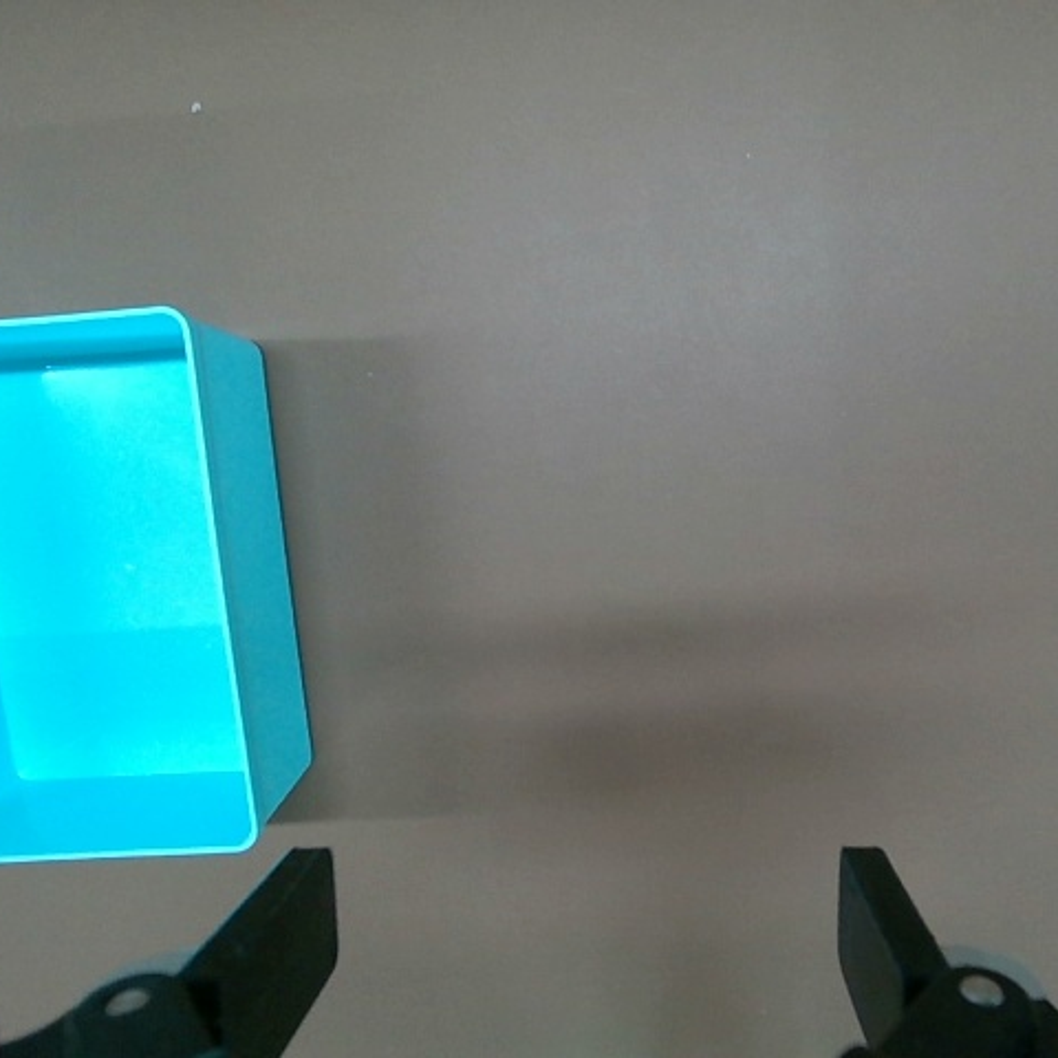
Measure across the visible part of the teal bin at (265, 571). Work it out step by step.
True size ≈ 32.8 cm
Edge pixels: (100, 312), (124, 856)
Size in the image = √((124 − 100)² + (856 − 312)²) = 545 px
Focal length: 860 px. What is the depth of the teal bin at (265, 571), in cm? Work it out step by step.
Distance = focal length × true size / size in the image = 860 × 32.8 / 545 = 51.8 cm
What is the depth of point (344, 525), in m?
0.580
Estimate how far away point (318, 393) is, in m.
0.566
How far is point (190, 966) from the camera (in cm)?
11.4
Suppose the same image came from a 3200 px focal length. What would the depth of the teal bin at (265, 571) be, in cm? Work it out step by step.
Distance = focal length × true size / size in the image = 3200 × 32.8 / 545 = 192.6 cm
